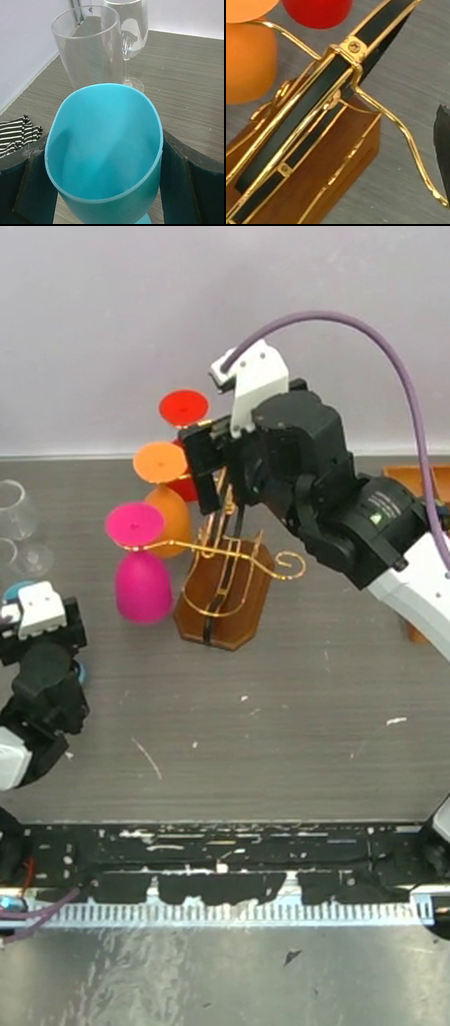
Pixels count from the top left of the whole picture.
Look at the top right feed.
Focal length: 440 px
Question: depth check: the surface at (310, 115) vs the surface at (430, 62), which is farther
Answer: The more distant is the surface at (430, 62).

Question: The surface at (392, 157) and the surface at (349, 78): which one is nearer to the camera?
Answer: That would be the surface at (349, 78).

Question: Where along the depth axis is the surface at (332, 223), counting from the camera in centimetres?
Answer: Its depth is about 52.6 centimetres.

Question: How far does the camera sit from the surface at (394, 82) in centimetres?
Answer: Approximately 59.1 centimetres.

